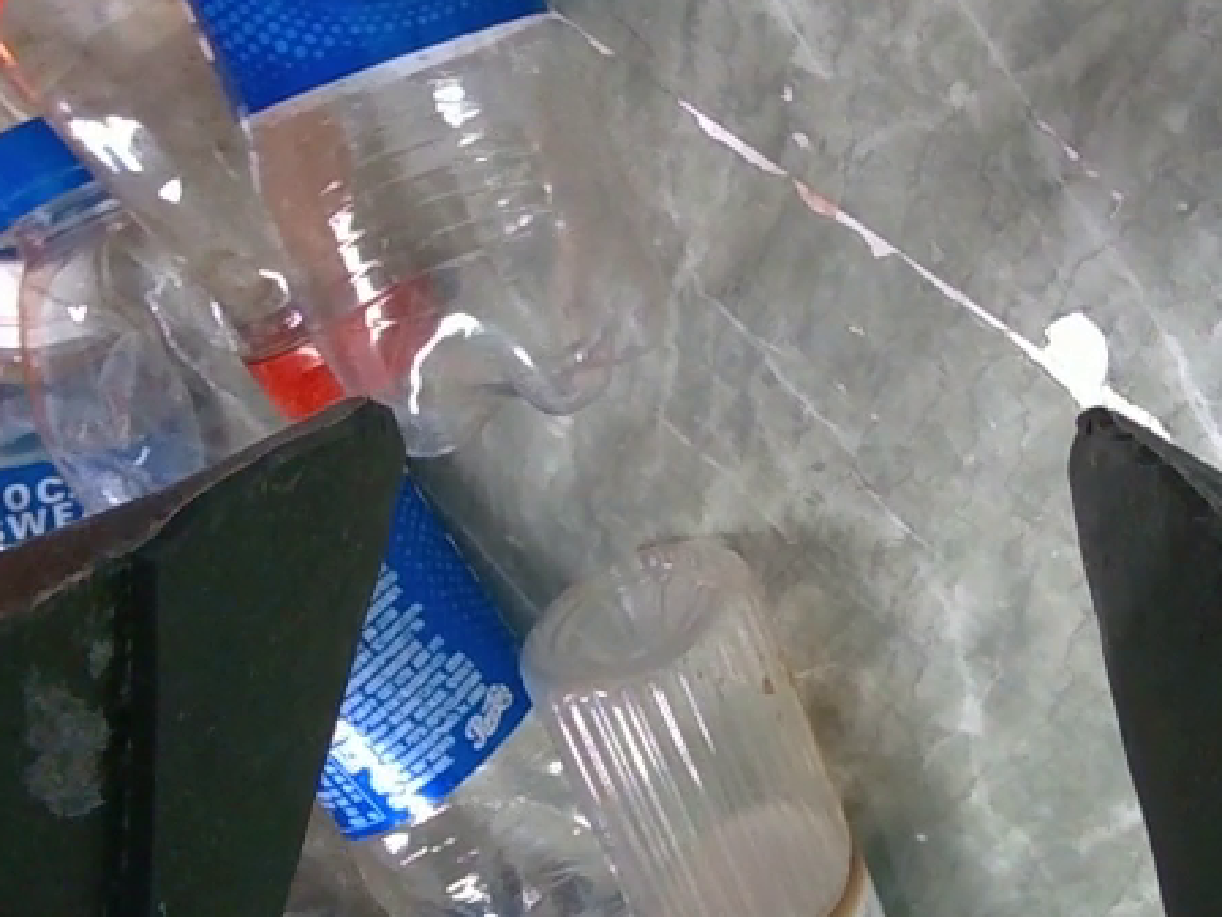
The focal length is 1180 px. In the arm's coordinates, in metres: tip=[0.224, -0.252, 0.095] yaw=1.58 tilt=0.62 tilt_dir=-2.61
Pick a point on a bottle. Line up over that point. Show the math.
Bottle: at (409, 69)
Going straight down, the gripper lands at: (897, 233)
Offset right in the image ≈ -0.070 m
Offset up in the image ≈ 0.035 m
Image right, in the arm's axes = (cos(yaw), sin(yaw)) = (cos(1.58), sin(1.58)) = (-0.009, 1.000)
Image up, in the arm's axes = (-sin(yaw), cos(yaw)) = (-1.000, -0.009)
Move = offset right * image right + offset up * image up = -0.070 * (-0.009, 1.000) + 0.035 * (-1.000, -0.009) = (-0.034, -0.070) m
Target = tip + move = (0.224, -0.252) + (-0.034, -0.070) = (0.190, -0.322) m
Distance to move = sqrt((-0.034)^2 + (-0.070)^2) = 0.078 m
Lined up before the move (within 0.02 m)? 0.078 >= 0.02, so no
